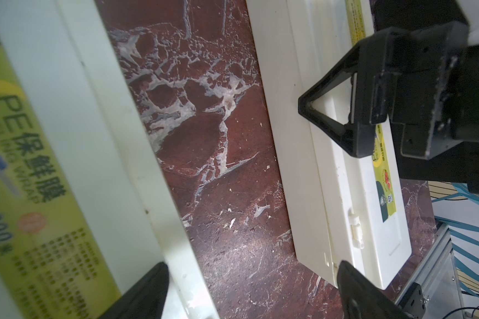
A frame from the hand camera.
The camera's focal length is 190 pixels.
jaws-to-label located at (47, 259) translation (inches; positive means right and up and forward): -3, 1, 0
